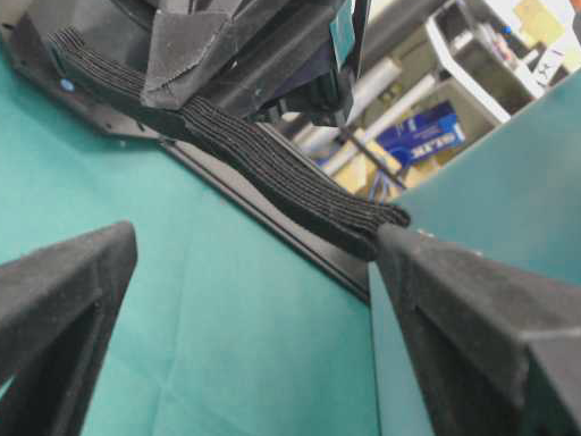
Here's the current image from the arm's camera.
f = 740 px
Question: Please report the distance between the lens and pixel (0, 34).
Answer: ~56.3 centimeters

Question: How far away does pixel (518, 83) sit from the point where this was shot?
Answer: ~232.7 centimeters

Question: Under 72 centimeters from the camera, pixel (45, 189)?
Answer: Yes

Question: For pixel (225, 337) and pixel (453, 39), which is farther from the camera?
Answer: Pixel (453, 39)

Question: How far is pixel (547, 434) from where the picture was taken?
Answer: ~8.9 centimeters

